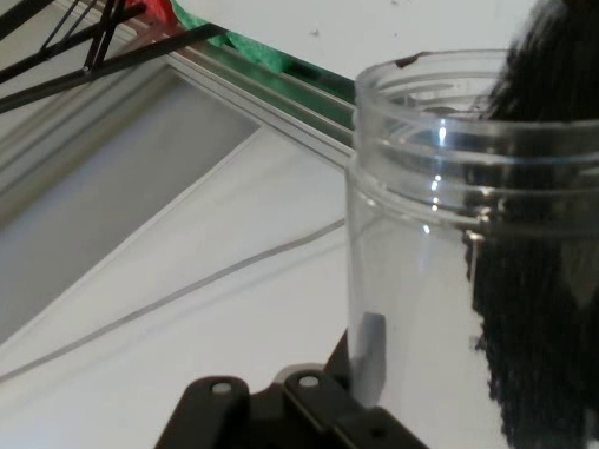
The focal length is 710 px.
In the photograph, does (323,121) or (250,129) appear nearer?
(323,121)

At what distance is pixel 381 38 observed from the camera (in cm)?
48.9

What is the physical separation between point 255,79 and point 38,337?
0.404m

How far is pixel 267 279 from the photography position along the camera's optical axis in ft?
2.512

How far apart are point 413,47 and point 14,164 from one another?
2.518ft

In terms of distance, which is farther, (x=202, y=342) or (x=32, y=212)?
(x=32, y=212)

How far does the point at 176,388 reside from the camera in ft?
2.359

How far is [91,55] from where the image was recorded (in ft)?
2.652

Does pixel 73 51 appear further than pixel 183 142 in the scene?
Yes

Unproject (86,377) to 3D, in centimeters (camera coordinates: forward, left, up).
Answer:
(77.9, 22.8, -16.5)

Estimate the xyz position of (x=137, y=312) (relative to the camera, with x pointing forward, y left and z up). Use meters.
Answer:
(0.812, 0.182, -0.100)

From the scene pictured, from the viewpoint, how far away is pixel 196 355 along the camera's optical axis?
0.738 metres

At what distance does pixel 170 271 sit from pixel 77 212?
0.755ft

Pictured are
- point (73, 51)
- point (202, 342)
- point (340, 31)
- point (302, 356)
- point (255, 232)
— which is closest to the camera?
point (340, 31)

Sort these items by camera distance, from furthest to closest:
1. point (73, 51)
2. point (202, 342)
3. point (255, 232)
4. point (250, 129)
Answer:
point (73, 51) > point (250, 129) > point (255, 232) > point (202, 342)

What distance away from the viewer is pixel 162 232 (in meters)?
0.892

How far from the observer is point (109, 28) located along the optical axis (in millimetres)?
846

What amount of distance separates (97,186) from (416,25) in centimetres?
68.0

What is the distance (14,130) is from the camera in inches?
42.47

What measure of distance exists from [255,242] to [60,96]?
1.539 feet

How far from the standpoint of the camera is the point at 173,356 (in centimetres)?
74.9

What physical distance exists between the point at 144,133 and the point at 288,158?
0.281 meters

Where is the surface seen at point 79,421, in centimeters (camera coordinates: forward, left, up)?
(74.2, 22.3, -20.1)
